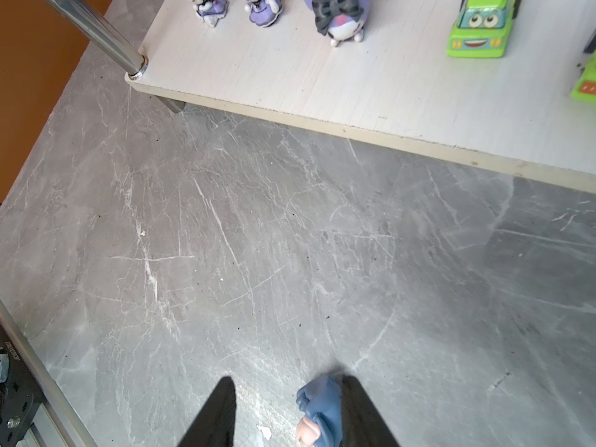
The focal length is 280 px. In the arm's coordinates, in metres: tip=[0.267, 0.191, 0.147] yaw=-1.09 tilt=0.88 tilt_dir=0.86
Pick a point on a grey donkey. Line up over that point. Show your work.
Grey donkey: at (322, 416)
Going straight down, the gripper lands at: (363, 362)
Gap right in the picture: about -0.025 m
Gap up in the picture: about -0.031 m
Picture right, in the arm's axes = (cos(yaw), sin(yaw)) = (cos(-1.09), sin(-1.09)) = (0.462, -0.887)
Picture up, in the arm's axes = (-sin(yaw), cos(yaw)) = (0.887, 0.462)
Move = gap right * picture right + gap up * picture up = -0.025 * (0.462, -0.887) + (-0.031) * (0.887, 0.462) = (-0.039, 0.008) m
Goal = tip + move = (0.267, 0.191) + (-0.039, 0.008) = (0.228, 0.199) m
Distance to move = sqrt((-0.039)^2 + 0.008^2) = 0.040 m
Already lined up (within 0.02 m)? 0.040 >= 0.02, so no
